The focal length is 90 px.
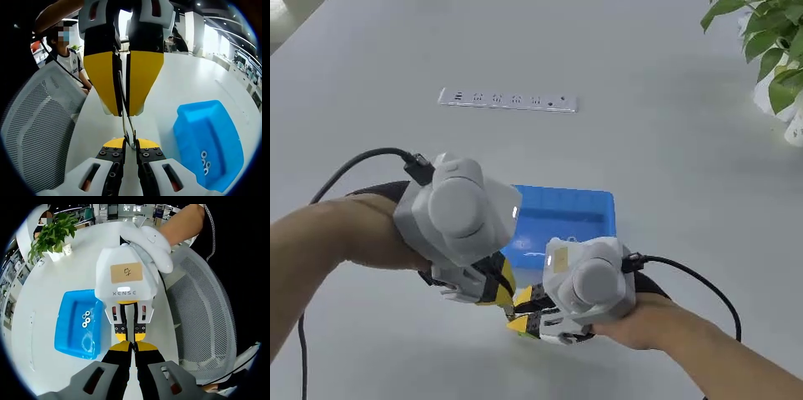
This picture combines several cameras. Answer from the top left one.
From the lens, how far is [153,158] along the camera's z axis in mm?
62

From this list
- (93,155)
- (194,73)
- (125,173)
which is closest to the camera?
(125,173)

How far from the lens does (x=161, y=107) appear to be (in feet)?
0.62

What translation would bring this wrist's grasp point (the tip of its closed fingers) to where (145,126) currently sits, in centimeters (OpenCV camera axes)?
(2.1, -1.2, 3.2)

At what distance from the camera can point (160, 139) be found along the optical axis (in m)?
0.13

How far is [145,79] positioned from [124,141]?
7.7 cm

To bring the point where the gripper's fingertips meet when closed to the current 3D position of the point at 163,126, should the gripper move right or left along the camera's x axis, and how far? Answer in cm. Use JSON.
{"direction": "right", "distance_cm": 5.6}

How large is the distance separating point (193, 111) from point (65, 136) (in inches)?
10.75

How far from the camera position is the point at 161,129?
0.486ft

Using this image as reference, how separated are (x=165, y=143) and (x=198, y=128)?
81mm

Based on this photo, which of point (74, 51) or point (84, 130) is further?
point (74, 51)

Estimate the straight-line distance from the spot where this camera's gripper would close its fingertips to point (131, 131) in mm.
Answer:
26

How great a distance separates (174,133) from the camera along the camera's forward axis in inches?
5.34

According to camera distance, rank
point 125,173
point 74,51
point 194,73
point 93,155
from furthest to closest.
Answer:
point 74,51
point 194,73
point 93,155
point 125,173

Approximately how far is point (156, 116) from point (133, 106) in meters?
0.12

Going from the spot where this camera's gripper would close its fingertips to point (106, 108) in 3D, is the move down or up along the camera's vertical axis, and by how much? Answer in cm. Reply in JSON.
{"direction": "up", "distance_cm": 5.5}

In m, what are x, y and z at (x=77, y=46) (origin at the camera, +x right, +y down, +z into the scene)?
(-2.294, -2.266, 2.588)

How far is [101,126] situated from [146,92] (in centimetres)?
14.1

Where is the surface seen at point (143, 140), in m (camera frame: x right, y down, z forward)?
(0.014, 0.049, 0.095)

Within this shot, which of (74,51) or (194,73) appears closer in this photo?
(194,73)

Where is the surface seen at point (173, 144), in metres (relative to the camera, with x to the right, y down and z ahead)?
(0.071, 0.077, 0.123)

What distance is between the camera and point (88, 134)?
0.15 metres

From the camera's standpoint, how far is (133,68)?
0.05 m

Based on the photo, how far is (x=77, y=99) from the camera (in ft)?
0.70

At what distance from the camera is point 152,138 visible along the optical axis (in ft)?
0.45

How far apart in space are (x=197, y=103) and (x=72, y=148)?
0.809ft

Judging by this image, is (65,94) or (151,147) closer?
(151,147)
